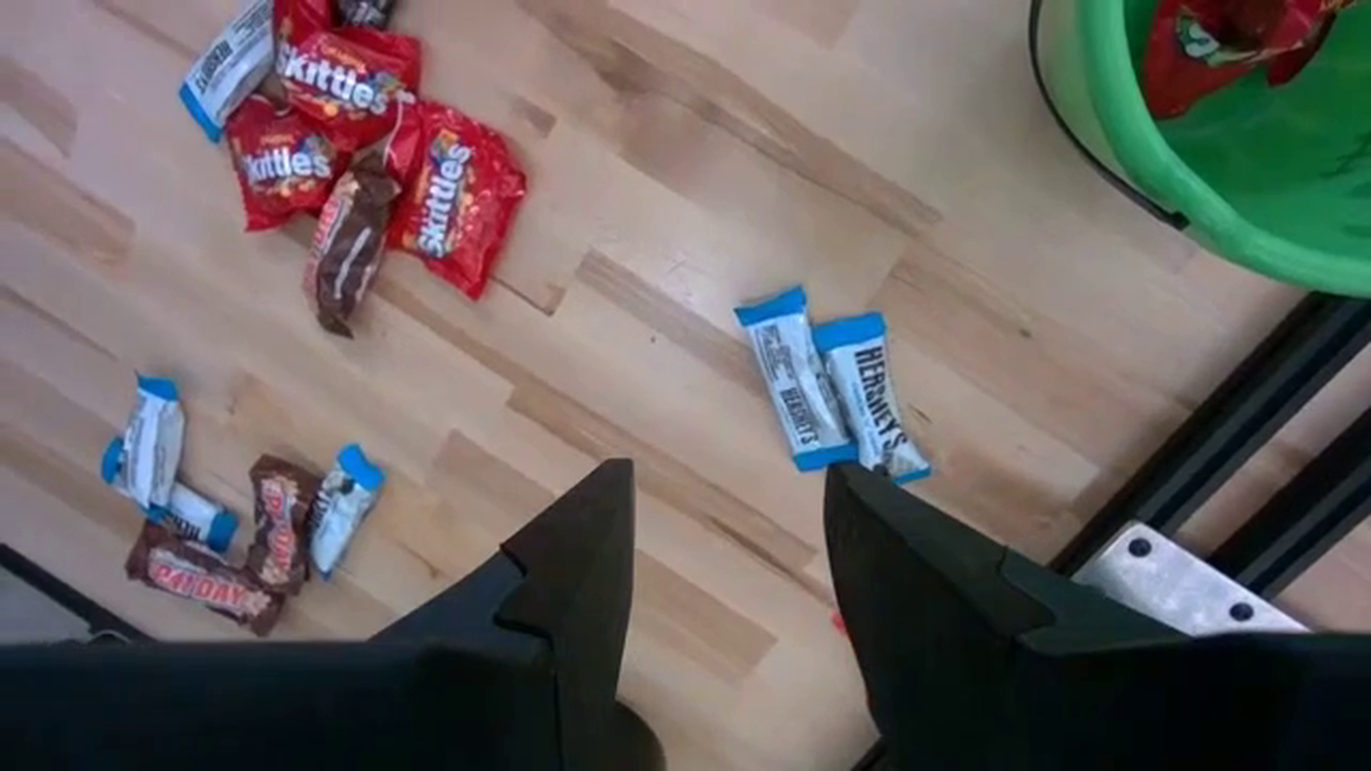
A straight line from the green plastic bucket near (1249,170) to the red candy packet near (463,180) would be 336 mm long.
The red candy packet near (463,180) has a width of 56 mm.
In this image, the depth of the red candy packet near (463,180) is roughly 342 mm.
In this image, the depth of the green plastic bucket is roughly 265 mm.
